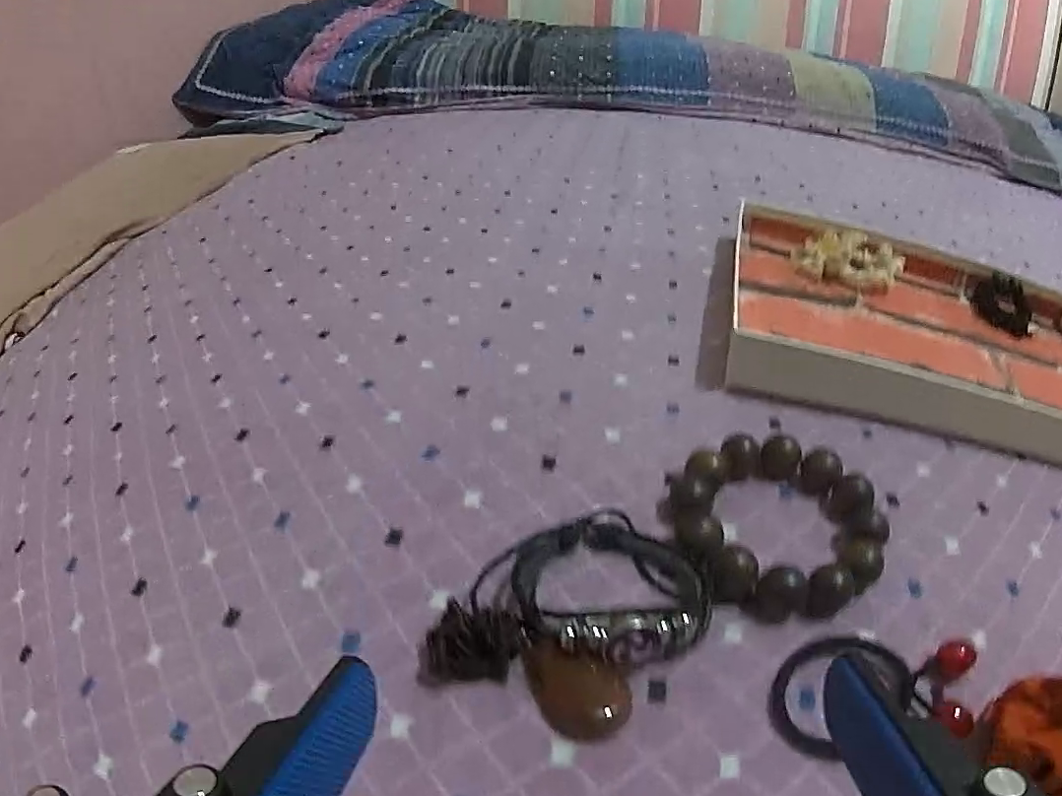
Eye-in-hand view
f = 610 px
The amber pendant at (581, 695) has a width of 1.4 inches.
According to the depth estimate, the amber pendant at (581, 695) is 7.1 inches from the camera.
